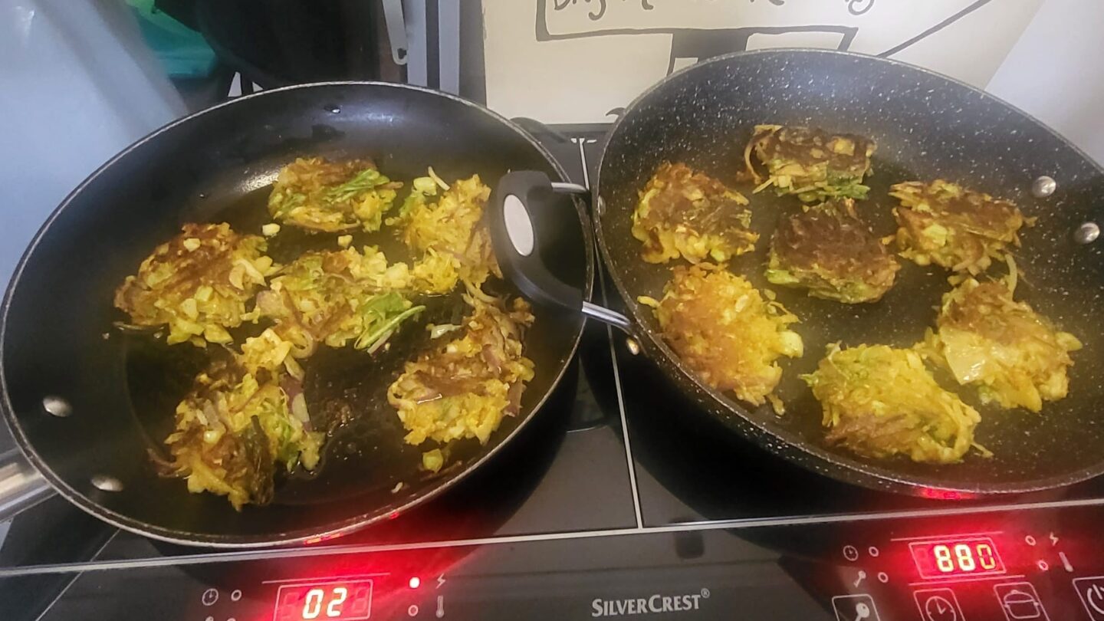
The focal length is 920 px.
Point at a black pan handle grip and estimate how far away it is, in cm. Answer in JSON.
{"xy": [528, 243], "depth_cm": 42.7}
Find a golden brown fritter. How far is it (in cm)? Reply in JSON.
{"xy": [890, 405], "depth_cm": 43.8}
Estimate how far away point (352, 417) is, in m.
0.444
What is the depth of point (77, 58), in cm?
45.8
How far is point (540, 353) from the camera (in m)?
0.469
